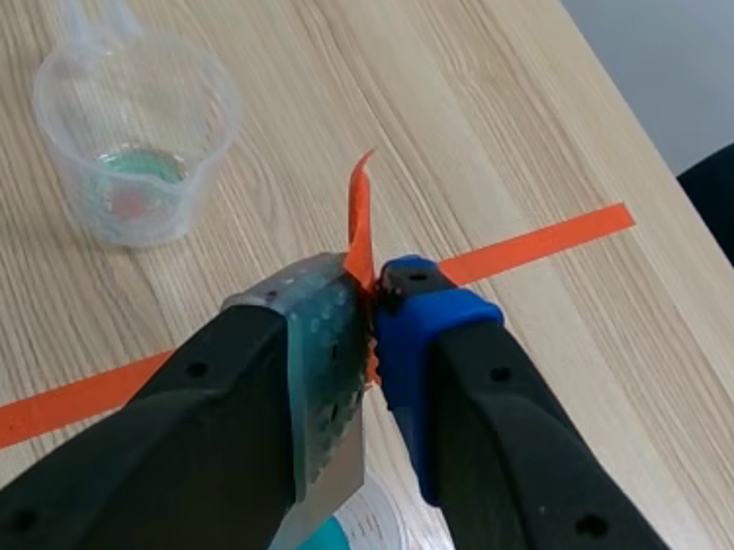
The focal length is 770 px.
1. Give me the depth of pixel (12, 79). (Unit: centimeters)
46.7 centimeters
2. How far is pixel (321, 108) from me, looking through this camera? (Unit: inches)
20.4 inches
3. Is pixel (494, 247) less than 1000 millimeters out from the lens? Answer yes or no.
yes
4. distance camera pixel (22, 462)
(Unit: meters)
0.374 meters
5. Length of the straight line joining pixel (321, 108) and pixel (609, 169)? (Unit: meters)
0.220 meters
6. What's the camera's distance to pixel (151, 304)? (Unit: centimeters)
42.8 centimeters
